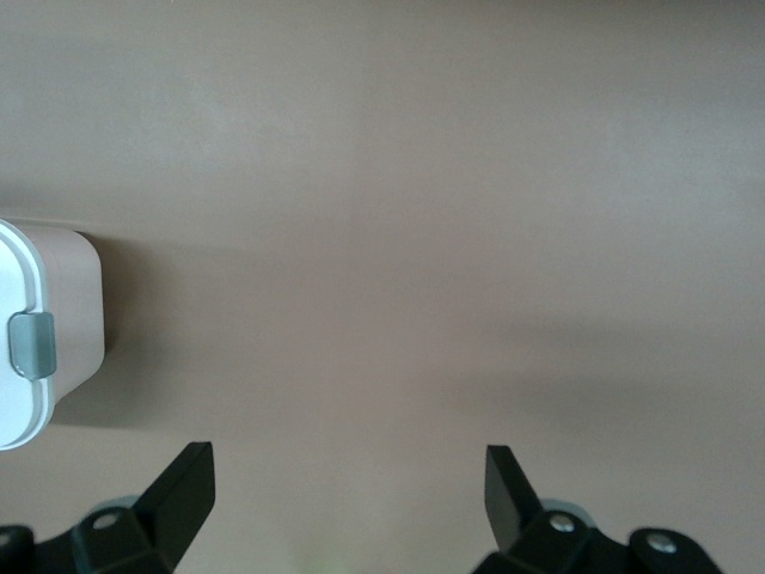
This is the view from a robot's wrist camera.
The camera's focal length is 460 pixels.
Straight-line range from the fingertips to the lid: 0.42 meters.
